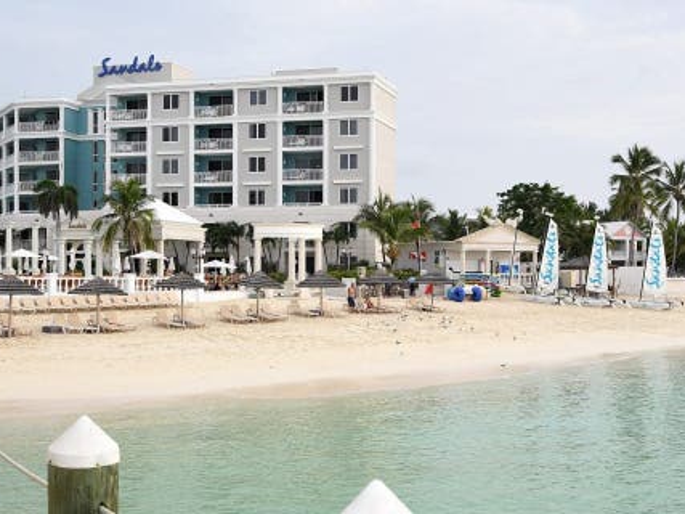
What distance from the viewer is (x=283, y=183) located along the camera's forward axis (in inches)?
2585

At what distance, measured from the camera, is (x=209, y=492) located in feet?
43.2

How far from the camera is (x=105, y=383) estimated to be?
71.6ft

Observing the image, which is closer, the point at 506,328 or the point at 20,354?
the point at 20,354

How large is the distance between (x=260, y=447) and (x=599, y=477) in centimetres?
580

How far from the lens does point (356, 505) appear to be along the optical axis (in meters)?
2.57

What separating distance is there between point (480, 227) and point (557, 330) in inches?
1445

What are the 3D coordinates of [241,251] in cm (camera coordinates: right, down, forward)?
(-738, -41, 6574)

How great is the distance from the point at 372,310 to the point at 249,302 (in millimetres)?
5709

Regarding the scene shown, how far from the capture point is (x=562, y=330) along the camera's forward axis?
37279mm

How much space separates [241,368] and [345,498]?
12138mm

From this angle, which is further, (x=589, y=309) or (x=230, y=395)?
(x=589, y=309)

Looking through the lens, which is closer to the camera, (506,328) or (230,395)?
(230,395)

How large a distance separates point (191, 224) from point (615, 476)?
36.3 metres

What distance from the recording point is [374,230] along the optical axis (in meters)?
55.0

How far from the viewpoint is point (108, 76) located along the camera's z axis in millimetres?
77741

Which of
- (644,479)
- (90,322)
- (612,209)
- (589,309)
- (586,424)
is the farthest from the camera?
(612,209)

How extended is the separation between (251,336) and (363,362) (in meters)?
4.71

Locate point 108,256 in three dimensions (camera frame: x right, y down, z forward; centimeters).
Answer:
(-1475, -5, 5661)

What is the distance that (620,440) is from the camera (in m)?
17.5

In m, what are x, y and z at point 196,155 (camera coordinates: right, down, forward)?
(-10.95, -7.64, 67.46)

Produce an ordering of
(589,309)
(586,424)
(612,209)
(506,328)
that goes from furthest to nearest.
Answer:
1. (612,209)
2. (589,309)
3. (506,328)
4. (586,424)

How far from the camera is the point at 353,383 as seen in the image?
23582 millimetres
